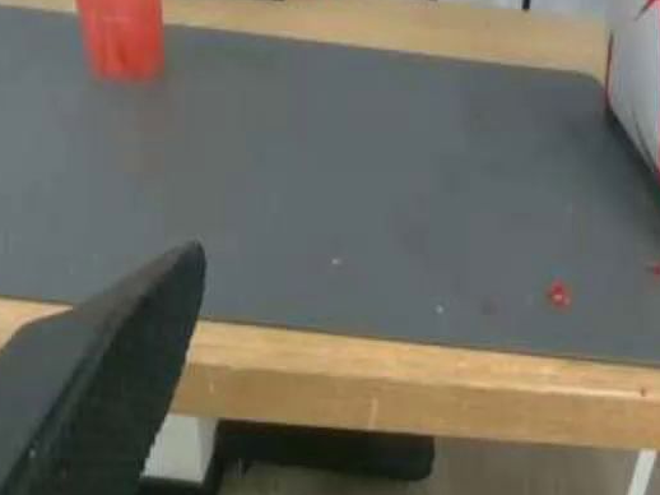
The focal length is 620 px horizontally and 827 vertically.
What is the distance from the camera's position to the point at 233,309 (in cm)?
28.5

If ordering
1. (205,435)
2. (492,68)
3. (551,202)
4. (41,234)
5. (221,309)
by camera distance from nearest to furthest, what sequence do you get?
(221,309) → (41,234) → (551,202) → (492,68) → (205,435)

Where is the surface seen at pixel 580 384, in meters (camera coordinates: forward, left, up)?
(0.251, -0.106, -0.044)

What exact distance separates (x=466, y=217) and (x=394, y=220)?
0.147 ft

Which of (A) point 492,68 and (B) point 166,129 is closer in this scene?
(B) point 166,129

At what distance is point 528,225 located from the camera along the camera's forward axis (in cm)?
35.9

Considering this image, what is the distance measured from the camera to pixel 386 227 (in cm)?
34.8

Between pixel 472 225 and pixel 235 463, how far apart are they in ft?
3.308

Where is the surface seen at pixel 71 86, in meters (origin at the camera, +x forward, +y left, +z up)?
(0.494, 0.191, 0.091)

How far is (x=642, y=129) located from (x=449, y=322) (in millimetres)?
183

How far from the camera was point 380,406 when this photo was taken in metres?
0.260

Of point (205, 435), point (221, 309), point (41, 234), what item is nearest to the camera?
point (221, 309)

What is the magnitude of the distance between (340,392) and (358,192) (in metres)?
0.141

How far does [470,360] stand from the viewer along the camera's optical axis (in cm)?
26.4

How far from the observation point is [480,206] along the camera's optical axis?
37.4 cm

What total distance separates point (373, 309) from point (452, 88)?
0.307 metres

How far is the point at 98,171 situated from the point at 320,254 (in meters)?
0.148

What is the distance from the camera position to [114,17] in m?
0.491

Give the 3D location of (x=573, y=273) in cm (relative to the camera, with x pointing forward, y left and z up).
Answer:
(31.7, -13.1, -1.0)

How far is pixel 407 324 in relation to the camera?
0.280 meters

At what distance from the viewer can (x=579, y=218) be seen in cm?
36.8

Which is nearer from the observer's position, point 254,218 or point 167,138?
point 254,218

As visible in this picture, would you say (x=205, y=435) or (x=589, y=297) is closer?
(x=589, y=297)
